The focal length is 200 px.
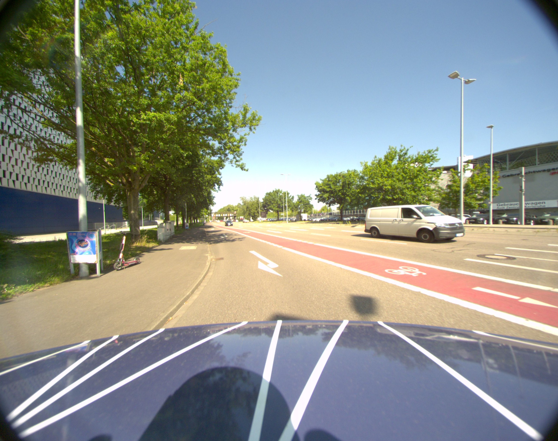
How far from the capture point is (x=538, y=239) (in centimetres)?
965

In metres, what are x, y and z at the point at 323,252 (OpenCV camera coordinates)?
(2.06, 1.41, 9.22)

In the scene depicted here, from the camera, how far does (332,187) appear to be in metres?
40.1

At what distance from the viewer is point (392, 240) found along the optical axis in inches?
467

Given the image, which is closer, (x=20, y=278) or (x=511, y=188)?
(x=20, y=278)

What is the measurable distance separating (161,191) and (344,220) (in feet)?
127

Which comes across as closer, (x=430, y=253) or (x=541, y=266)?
(x=541, y=266)

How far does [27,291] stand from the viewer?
4461 millimetres

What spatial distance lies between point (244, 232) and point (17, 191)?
23.0m

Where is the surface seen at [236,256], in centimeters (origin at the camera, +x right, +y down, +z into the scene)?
(-206, 162, 934)

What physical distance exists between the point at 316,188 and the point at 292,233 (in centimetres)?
2571

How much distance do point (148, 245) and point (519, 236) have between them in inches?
813

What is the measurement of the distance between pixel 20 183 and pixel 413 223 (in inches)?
1385

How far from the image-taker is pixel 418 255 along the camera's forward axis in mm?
7666

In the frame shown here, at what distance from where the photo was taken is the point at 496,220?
22509mm

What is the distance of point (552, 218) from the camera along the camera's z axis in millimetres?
18927

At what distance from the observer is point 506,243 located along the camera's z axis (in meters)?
9.08

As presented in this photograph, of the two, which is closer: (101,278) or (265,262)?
(101,278)

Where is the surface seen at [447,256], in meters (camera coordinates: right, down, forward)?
(6.11, 1.24, 7.16)

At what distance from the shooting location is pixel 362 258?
759 centimetres

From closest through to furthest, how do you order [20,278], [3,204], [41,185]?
[20,278] → [3,204] → [41,185]

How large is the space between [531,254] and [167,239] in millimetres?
20474

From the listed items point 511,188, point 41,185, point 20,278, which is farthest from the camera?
point 511,188
